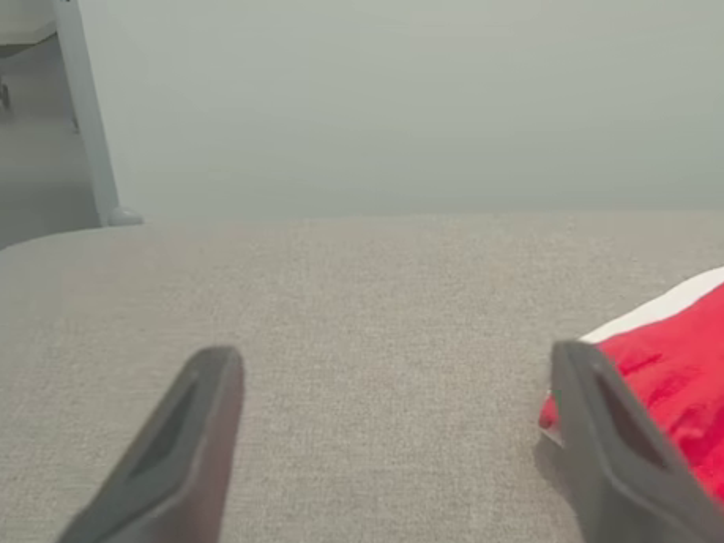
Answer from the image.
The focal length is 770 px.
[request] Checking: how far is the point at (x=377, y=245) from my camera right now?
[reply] approximately 50.1 centimetres
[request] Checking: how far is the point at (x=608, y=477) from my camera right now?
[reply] approximately 7.7 centimetres
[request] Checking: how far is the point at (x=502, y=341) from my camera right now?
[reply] approximately 38.3 centimetres
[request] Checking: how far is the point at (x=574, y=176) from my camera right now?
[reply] approximately 83.3 centimetres
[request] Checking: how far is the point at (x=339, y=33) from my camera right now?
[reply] approximately 78.3 centimetres
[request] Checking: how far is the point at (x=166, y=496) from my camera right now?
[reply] approximately 7.8 centimetres
